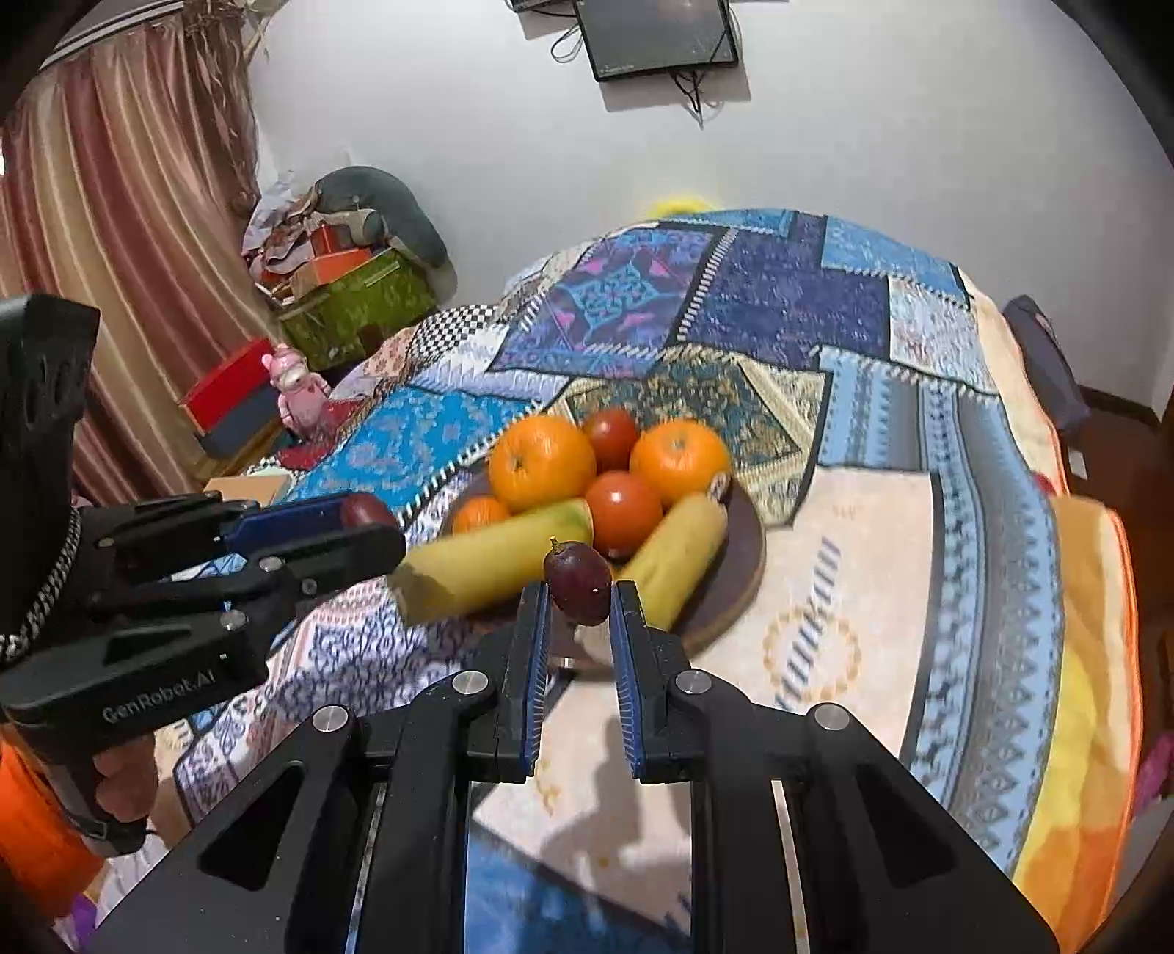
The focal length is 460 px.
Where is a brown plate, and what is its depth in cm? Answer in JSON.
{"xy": [727, 588], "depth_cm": 22.3}
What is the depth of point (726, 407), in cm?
34.2
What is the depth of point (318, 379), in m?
0.920
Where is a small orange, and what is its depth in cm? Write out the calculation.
Location: (478, 511)
Edge pixels: (454, 519), (503, 504)
Span in the image = sqrt((503 - 454)^2 + (519 - 504)^2) = 51 px
Actual span ≈ 3.0 cm
Distance from the camera = focal length * actual span / span in the image = 460 * 3.0 / 51 = 27.1 cm
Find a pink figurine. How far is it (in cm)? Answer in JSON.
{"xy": [303, 389], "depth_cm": 87.2}
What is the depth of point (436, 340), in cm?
92.5
